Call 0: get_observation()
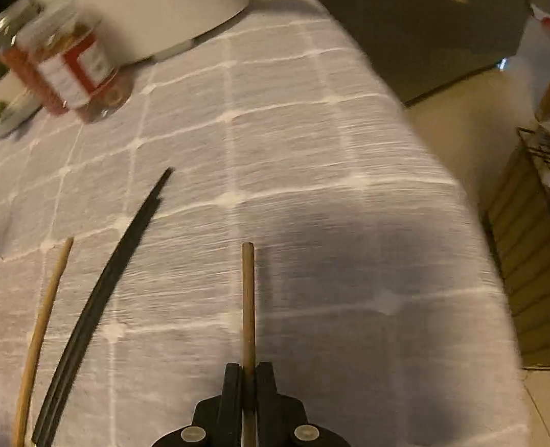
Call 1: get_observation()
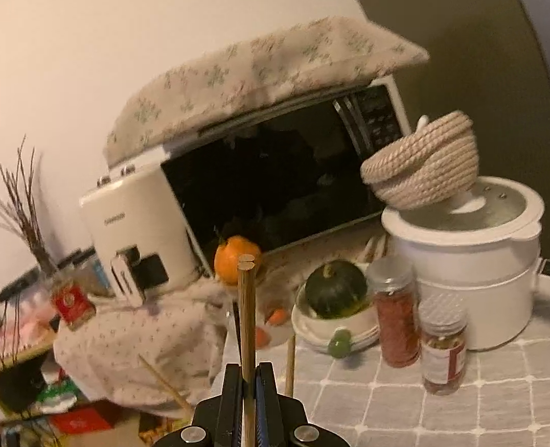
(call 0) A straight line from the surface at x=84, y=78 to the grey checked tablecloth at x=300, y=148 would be 186 mm long.
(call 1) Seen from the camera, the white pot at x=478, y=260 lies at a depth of 290 mm.
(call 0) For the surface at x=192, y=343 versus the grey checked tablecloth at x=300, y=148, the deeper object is the grey checked tablecloth at x=300, y=148.
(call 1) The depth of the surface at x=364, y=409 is 330 mm.
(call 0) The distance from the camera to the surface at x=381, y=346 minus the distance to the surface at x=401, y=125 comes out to -61 mm.
